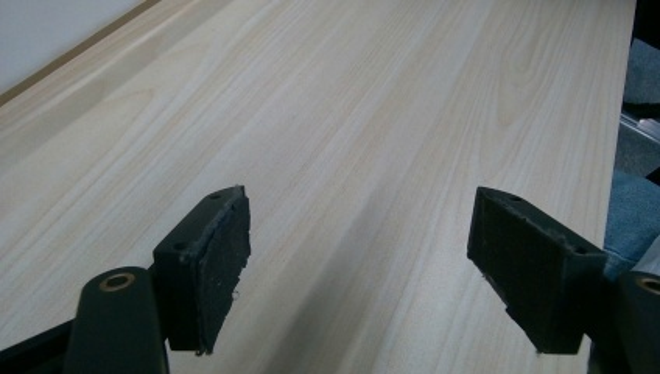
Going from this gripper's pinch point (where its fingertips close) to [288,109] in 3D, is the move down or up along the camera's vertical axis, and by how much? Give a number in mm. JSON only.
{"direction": "up", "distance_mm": 48}

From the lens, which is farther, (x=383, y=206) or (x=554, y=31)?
(x=554, y=31)

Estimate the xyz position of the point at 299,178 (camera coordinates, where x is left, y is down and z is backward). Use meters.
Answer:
(0.015, -0.004, -0.163)

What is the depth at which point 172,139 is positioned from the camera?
0.16 metres

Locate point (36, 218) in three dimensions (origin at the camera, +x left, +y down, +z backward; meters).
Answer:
(0.119, 0.013, -0.136)

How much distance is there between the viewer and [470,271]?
15.6 centimetres

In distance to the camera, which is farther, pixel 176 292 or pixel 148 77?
pixel 148 77

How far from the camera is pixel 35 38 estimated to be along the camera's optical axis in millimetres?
160

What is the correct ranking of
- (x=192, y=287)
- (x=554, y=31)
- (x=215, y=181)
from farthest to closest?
(x=554, y=31), (x=215, y=181), (x=192, y=287)

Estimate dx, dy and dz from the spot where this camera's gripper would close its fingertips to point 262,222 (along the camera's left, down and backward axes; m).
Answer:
(0.040, 0.008, -0.037)

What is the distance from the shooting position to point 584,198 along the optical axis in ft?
0.61

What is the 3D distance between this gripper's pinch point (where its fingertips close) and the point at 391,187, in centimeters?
5.9

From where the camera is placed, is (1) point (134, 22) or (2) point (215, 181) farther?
(1) point (134, 22)

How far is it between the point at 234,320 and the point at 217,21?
0.17 meters

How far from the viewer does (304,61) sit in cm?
19.6

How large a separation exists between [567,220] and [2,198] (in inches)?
10.33

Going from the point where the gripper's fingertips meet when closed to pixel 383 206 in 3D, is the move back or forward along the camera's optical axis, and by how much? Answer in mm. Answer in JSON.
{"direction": "forward", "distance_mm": 50}

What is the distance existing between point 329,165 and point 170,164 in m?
0.07

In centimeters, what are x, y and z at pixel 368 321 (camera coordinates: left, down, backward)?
(-1.6, 5.6, -13.9)

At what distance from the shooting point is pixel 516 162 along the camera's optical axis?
18.8 centimetres

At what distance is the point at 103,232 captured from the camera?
13.8 cm

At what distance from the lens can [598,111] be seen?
8.57 inches

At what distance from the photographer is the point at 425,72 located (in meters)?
0.21

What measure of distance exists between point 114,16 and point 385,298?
20.1 cm

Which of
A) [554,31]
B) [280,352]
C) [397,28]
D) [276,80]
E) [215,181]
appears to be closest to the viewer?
[280,352]

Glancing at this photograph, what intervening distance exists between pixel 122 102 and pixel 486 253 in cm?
17.3
